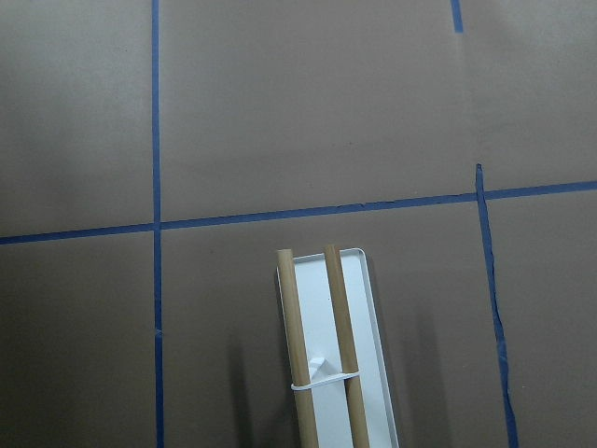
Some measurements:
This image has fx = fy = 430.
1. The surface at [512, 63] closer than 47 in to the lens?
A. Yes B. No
A. Yes
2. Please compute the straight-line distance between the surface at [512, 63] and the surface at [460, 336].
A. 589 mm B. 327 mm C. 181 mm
B. 327 mm
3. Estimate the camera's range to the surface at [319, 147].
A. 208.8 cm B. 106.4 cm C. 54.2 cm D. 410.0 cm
C. 54.2 cm
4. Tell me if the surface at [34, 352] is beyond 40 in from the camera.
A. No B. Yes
A. No
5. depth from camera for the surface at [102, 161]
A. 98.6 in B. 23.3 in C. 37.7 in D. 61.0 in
B. 23.3 in
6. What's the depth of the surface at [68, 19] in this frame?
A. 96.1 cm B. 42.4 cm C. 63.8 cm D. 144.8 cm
C. 63.8 cm
